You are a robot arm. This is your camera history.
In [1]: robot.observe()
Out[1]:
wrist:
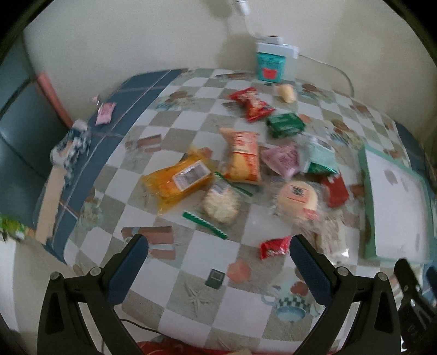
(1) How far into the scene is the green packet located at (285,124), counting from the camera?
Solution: Around 283 millimetres
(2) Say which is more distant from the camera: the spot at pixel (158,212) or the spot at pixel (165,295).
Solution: The spot at pixel (158,212)
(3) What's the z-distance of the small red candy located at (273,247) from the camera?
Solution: Around 193 millimetres
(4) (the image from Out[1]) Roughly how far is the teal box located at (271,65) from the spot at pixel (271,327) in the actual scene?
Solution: Around 562 millimetres
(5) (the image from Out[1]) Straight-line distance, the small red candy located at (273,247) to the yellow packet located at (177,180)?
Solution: Around 154 millimetres
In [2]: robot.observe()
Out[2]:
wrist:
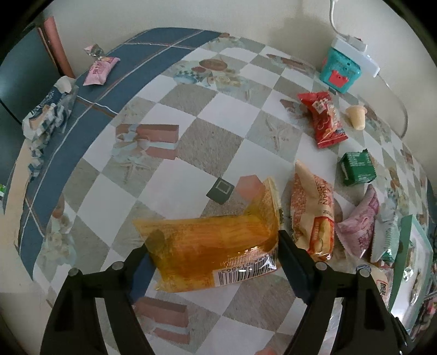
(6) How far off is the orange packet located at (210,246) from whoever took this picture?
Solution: Around 93 millimetres
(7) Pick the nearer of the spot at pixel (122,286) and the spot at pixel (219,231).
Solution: The spot at pixel (122,286)
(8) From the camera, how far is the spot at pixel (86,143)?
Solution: Around 180 millimetres
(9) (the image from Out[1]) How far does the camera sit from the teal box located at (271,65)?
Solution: Around 357 millimetres
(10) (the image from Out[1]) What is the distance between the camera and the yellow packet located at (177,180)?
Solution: Around 226 millimetres
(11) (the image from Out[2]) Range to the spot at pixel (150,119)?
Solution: Around 196 millimetres
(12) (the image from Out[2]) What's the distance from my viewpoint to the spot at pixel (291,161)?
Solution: Around 188 millimetres
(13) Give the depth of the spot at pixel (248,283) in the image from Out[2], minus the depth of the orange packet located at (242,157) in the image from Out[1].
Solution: -96 millimetres
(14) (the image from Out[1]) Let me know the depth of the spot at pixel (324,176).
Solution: Around 224 millimetres
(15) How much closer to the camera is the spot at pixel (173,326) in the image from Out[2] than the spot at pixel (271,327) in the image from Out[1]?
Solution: 32 millimetres
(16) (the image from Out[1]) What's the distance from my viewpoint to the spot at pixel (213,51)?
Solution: Around 423 millimetres
